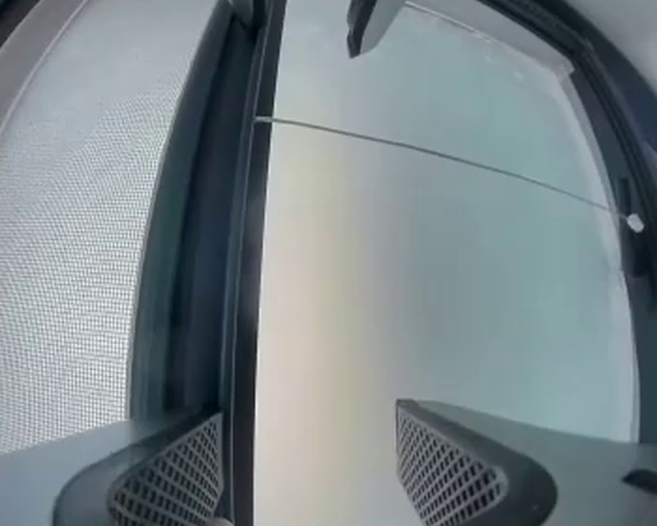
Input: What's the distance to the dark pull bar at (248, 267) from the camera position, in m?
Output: Roughly 0.118 meters from the viewpoint.
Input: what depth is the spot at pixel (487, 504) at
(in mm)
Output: The spot at pixel (487, 504) sits about 63 millimeters away.
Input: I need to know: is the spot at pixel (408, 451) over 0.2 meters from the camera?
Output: no
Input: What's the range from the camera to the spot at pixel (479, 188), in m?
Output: Looks like 0.259 meters.
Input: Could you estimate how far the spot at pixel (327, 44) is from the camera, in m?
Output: Roughly 0.260 meters from the viewpoint.
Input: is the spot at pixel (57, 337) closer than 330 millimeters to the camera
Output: yes
